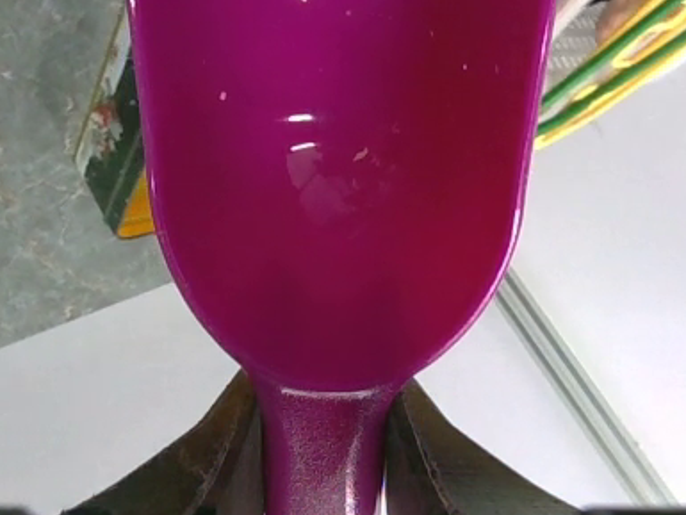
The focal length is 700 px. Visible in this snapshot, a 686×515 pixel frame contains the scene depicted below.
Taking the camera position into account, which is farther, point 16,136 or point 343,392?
point 16,136

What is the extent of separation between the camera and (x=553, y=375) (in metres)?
0.793

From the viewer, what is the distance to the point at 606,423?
768 millimetres

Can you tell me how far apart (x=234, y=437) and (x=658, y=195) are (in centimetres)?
63.9

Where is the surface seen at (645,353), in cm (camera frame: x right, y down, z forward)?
(31.3, 10.0, 71.7)

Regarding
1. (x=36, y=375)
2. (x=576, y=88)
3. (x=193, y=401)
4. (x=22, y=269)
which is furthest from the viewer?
(x=193, y=401)

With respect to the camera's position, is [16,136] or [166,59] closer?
[166,59]

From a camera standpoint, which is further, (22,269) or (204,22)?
(22,269)

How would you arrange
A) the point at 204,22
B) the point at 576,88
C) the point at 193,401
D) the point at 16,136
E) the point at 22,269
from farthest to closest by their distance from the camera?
the point at 193,401, the point at 22,269, the point at 576,88, the point at 16,136, the point at 204,22

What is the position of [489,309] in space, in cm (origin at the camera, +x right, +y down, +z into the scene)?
(17.0, 6.1, 81.1)

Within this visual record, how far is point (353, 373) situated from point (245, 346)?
18mm

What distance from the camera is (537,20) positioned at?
96 mm

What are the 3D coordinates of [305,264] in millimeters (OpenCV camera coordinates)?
(-6, 1, 107)

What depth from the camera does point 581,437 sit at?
0.771 m

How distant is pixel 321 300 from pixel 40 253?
1.359 ft

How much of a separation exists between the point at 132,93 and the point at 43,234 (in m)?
0.164

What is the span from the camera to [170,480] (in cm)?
8.4

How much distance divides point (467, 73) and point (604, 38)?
333 millimetres

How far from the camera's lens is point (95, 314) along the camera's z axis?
0.621 meters

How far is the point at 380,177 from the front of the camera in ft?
0.339

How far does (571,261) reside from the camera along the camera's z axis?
75.3 cm

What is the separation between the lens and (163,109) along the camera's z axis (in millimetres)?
100

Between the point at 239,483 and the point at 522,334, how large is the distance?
75.5 centimetres
